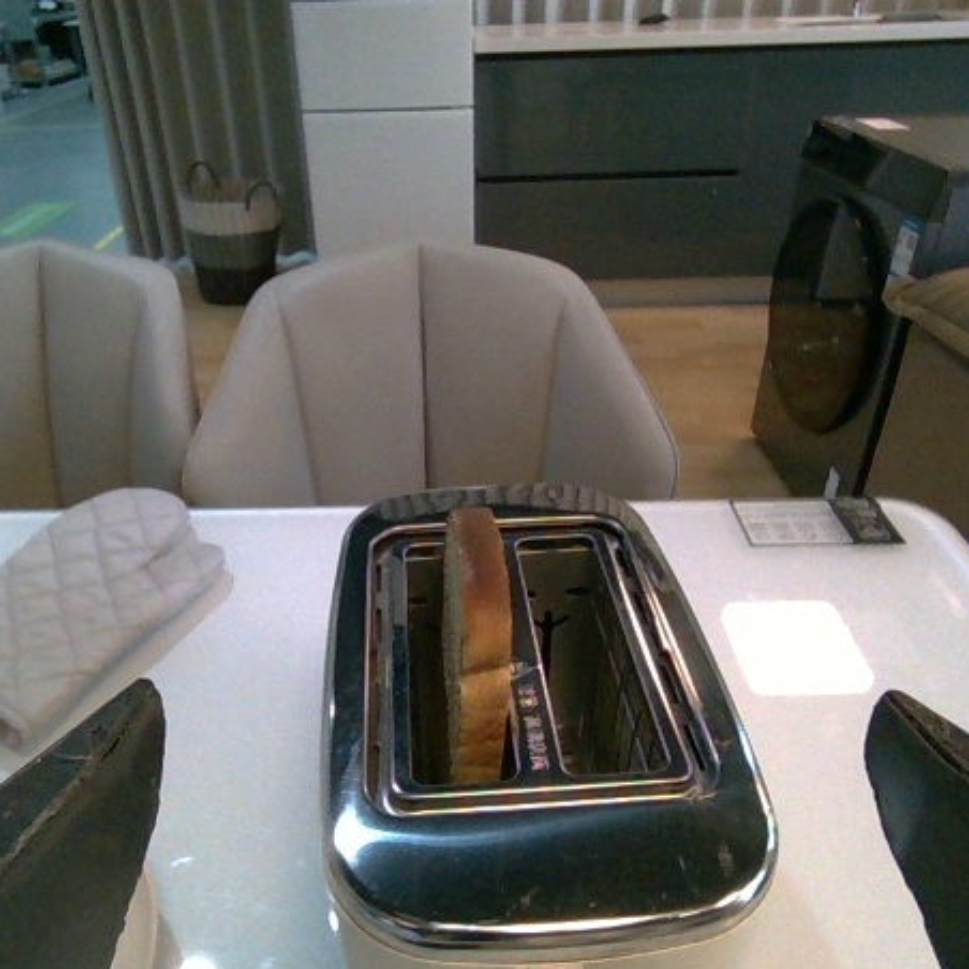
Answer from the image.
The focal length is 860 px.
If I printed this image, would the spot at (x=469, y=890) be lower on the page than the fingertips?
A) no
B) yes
B) yes
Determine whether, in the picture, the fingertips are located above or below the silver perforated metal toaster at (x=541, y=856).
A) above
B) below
A) above
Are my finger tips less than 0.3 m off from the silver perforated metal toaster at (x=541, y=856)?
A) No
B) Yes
B) Yes
